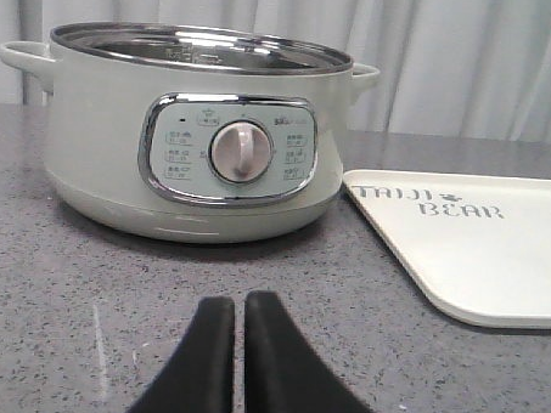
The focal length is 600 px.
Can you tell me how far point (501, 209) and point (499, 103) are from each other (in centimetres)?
34.6

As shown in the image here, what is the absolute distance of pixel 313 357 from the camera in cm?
9.2

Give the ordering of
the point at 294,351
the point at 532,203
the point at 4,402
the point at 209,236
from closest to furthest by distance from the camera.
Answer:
the point at 294,351 → the point at 4,402 → the point at 209,236 → the point at 532,203

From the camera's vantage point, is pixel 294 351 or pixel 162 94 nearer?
pixel 294 351

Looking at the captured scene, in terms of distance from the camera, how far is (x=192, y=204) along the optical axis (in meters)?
0.392

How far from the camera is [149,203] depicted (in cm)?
39.5

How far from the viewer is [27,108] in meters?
0.752

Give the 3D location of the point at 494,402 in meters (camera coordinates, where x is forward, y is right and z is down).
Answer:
(0.322, 0.111, 0.100)

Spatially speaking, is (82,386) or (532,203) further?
(532,203)

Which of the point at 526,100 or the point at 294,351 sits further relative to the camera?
the point at 526,100

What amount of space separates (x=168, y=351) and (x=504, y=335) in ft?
0.675

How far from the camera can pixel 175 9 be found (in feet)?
2.461

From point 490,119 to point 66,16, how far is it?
1.980ft

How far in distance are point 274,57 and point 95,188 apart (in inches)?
9.55

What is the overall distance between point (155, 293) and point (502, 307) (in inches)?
8.79

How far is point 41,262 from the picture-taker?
0.392 m

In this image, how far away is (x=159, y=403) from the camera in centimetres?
7.9

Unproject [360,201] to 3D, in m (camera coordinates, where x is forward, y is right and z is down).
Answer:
(0.540, 0.075, -0.005)

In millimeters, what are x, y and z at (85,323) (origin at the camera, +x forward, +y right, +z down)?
(336, -107, 66)

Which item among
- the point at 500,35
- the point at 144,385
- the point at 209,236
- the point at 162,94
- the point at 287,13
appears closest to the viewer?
the point at 144,385

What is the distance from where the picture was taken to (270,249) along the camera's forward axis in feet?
1.486

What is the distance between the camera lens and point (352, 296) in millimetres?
403

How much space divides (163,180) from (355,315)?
14.8 centimetres
